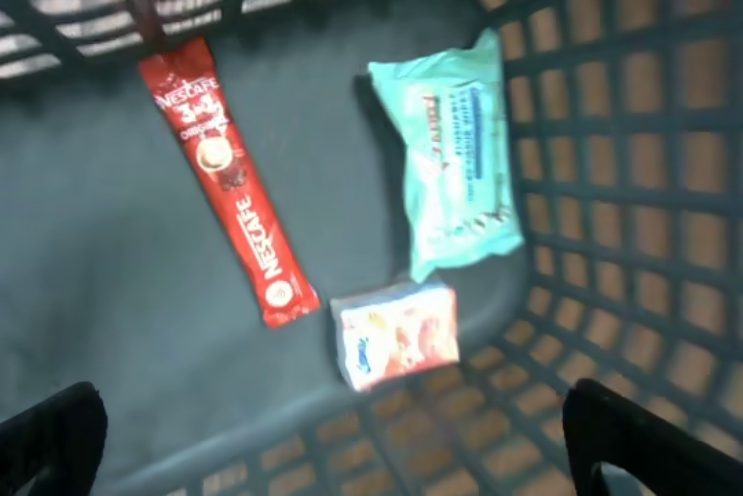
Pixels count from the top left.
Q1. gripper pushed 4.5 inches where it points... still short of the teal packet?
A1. yep

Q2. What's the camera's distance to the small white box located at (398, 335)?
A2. 10.8 inches

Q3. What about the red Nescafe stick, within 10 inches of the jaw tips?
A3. yep

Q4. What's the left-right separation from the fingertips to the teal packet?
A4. right: 2.8 inches

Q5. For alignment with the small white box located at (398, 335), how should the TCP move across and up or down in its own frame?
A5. right: 1.5 inches and down: 3.8 inches

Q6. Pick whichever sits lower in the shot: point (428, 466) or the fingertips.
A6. point (428, 466)

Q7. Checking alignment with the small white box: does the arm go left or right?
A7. right

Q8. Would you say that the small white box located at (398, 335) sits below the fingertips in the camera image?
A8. nope

